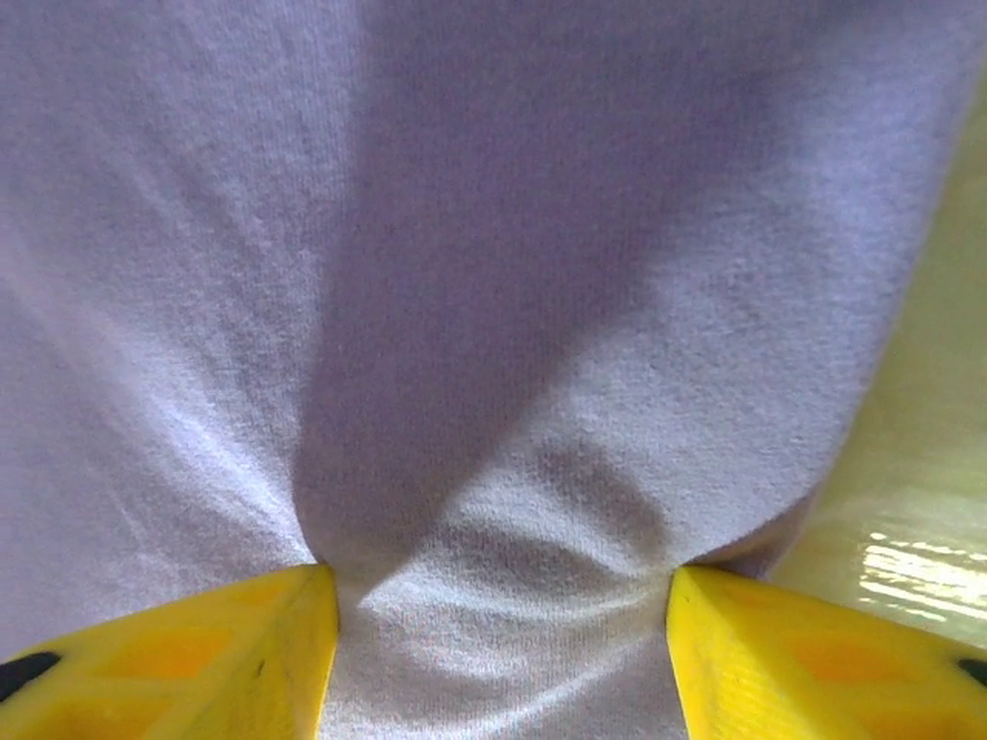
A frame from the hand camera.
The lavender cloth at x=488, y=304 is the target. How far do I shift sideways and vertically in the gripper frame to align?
left: 2 mm, up: 39 mm
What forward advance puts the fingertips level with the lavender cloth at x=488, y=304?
9 mm
